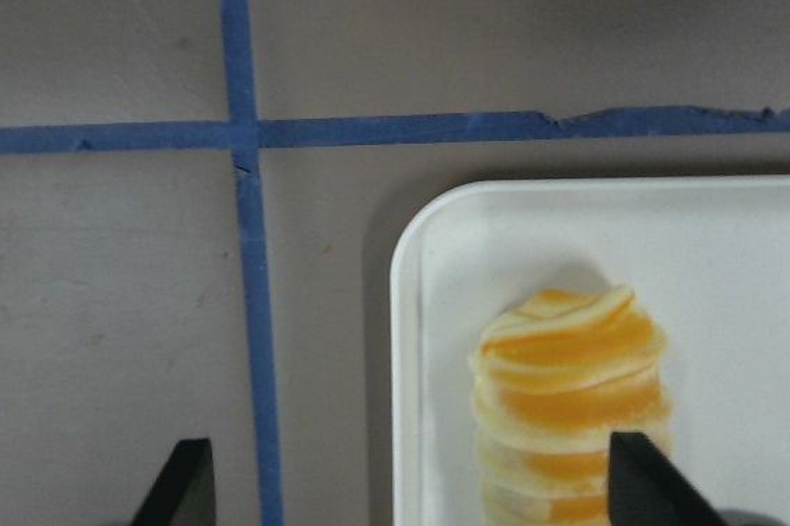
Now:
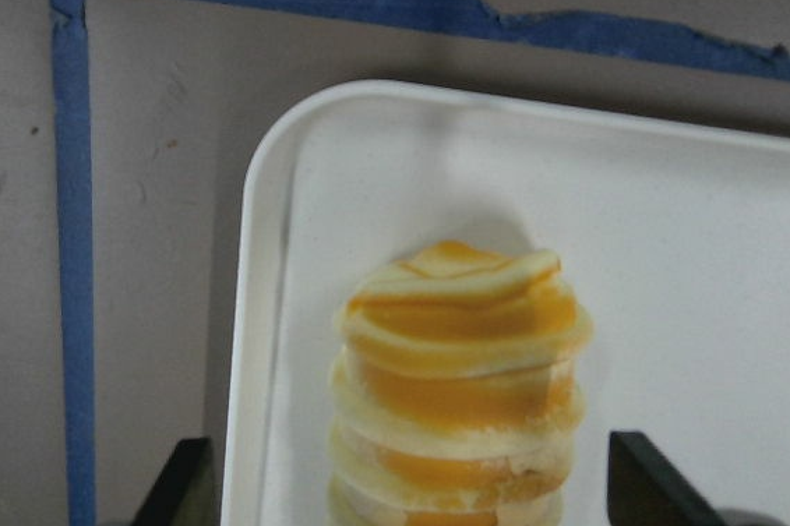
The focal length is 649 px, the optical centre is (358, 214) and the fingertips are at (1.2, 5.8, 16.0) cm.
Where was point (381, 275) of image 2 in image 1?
[502, 323]
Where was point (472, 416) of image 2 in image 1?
[590, 417]
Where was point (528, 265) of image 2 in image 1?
[612, 299]
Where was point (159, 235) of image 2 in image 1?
[323, 318]
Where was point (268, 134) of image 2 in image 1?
[404, 233]
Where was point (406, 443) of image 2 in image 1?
[544, 445]
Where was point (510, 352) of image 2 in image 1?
[610, 365]
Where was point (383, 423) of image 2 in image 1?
[523, 433]
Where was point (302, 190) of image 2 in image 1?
[428, 268]
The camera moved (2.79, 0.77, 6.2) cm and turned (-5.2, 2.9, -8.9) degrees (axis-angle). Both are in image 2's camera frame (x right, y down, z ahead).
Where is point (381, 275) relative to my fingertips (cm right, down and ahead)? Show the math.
Same point in image 1: (502, 323)
Lens distortion: small
Corrected for the turn = (502, 323) rotated by (5.2, -2.9, 8.9) degrees = (453, 281)
Disparity in x = 453 - 381 = 72 px
Pixels from centre = 453 - 358 = 95 px
Depth = (focal length × move right - pixels from centre × move ahead) / disparity = (649 × 2.79 - 95 × 6.2) / 72 = (1810.71 - 589) / 72 = 1221.71 / 72 = 17.0 cm
Right of the camera = (x - centre x) × depth / focal length = (381 - 358) × 17.0 / 649 = 0.6 cm
Down from the camera = (y - centre y) × depth / focal length = (275 - 214) × 17.0 / 649 = 1.6 cm
From the fingertips = (right, down, depth) - fingertips = (0.6, 1.6, 17.0) - (1.2, 5.8, 16.0) = (-0.6, -4.2, 1.0) cm
Between the fingers? no
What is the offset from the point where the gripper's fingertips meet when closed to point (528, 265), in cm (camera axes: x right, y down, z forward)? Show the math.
Same point in image 1: (612, 299)
Lens distortion: small
Corrected for the turn = (612, 299) rotated by (5.2, -2.9, 8.9) degrees = (561, 273)
Disparity in x = 561 - 528 = 33 px
Pixels from centre = 561 - 358 = 203 px
Depth = (focal length × move right - pixels from centre × move ahead) / disparity = (649 × 2.79 - 203 × 6.2) / 33 = (1810.71 - 1258.6) / 33 = 552.11 / 33 = 16.7 cm
Right of the camera = (x - centre x) × depth / focal length = (528 - 358) × 16.7 / 649 = 4.4 cm
Down from the camera = (y - centre y) × depth / focal length = (265 - 214) × 16.7 / 649 = 1.3 cm
From the fingertips = (right, down, depth) - fingertips = (4.4, 1.3, 16.7) - (1.2, 5.8, 16.0) = (3.2, -4.5, 0.7) cm
Between the fingers? no
